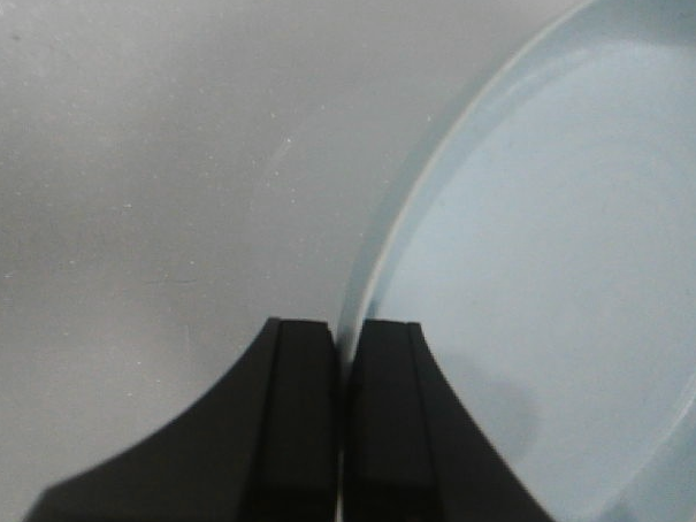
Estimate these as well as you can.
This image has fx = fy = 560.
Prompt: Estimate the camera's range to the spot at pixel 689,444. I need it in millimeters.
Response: approx. 191 mm

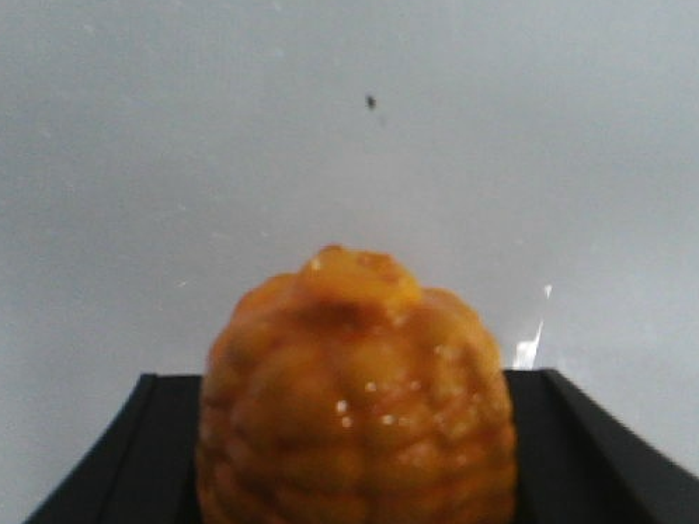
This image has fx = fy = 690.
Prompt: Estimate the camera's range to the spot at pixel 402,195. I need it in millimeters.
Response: approx. 132 mm

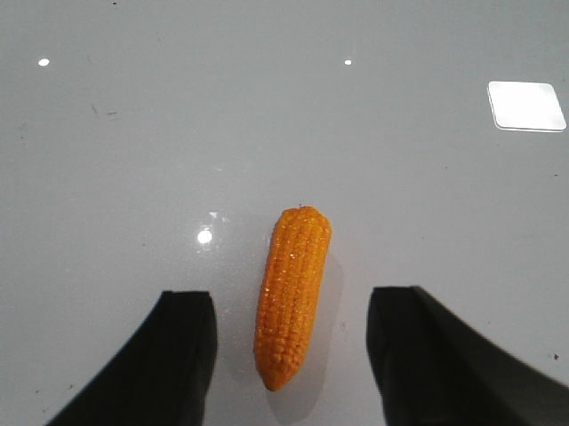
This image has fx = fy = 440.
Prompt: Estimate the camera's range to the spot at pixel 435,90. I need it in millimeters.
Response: approx. 480 mm

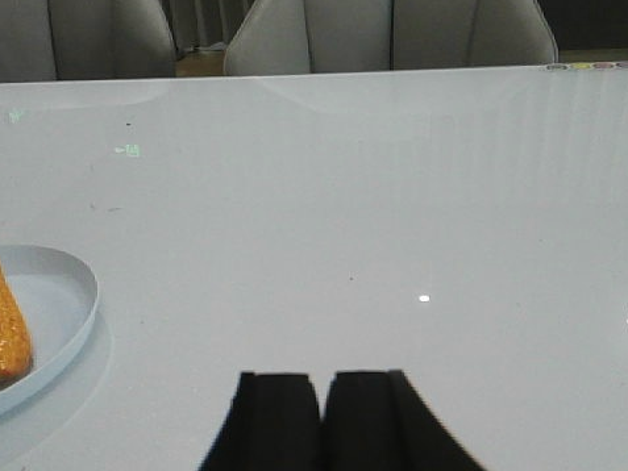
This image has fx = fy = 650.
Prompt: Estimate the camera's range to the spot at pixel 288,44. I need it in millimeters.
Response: approx. 996 mm

